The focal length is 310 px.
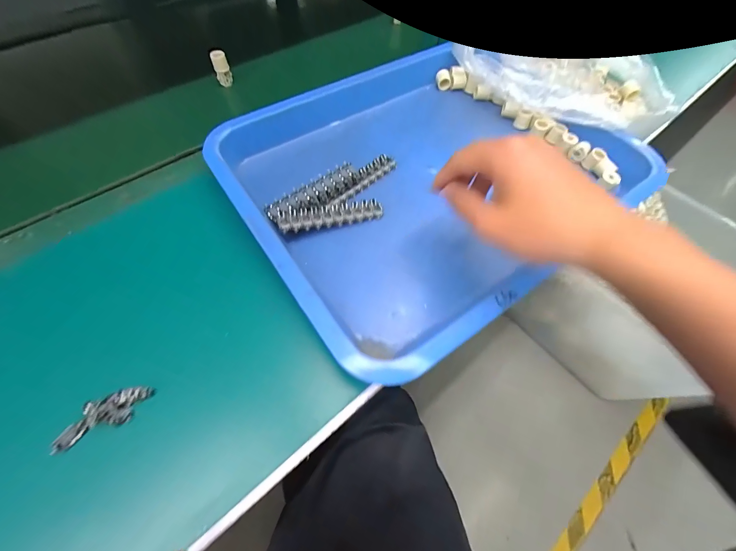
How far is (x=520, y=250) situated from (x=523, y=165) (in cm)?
5.6

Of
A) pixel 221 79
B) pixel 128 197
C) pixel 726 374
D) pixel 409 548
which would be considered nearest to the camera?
pixel 726 374

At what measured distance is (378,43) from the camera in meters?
0.58

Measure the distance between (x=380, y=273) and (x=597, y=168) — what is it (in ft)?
1.00

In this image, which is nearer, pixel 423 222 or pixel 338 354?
pixel 338 354

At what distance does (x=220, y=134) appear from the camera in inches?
13.39

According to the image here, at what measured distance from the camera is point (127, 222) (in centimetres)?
34.6

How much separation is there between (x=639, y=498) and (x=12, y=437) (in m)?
1.32

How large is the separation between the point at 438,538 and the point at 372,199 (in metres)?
0.34

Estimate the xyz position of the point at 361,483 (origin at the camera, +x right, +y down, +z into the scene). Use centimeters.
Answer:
(-0.6, 19.7, 29.4)

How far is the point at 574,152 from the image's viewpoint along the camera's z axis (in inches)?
15.43

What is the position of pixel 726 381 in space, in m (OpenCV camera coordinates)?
(0.195, 0.058, 0.169)

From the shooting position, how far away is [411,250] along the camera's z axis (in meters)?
0.32

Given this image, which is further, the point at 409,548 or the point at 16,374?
the point at 16,374

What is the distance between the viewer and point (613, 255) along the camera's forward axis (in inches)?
7.11

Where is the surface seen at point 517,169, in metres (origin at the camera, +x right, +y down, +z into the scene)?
(0.100, -0.070, 0.207)

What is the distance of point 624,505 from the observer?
85.8 centimetres

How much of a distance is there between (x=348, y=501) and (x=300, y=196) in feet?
1.00

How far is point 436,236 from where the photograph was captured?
0.33 m

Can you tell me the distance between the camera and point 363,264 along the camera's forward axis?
0.32 meters

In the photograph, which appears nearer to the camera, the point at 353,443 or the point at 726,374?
the point at 726,374

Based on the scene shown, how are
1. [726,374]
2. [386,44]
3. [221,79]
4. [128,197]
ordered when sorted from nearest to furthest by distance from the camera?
[726,374] → [128,197] → [221,79] → [386,44]

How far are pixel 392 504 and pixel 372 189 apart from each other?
1.034 ft
